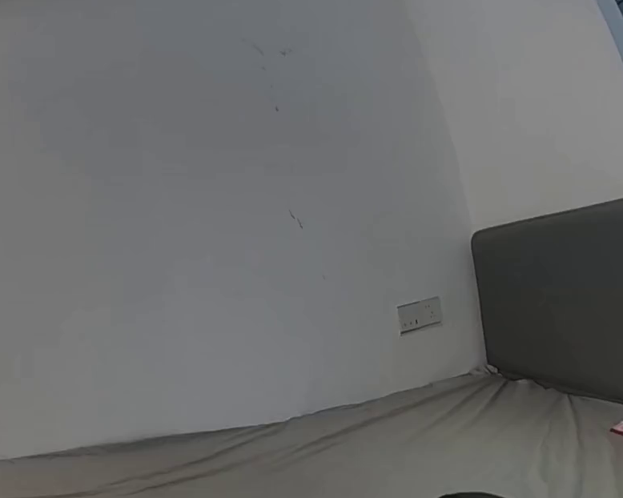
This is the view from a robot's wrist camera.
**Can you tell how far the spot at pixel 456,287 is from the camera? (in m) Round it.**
1.67

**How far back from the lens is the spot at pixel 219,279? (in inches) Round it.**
56

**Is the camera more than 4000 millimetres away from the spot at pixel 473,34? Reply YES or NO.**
NO

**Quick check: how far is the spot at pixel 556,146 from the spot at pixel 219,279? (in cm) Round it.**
113

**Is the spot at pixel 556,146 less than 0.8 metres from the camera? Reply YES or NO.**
NO

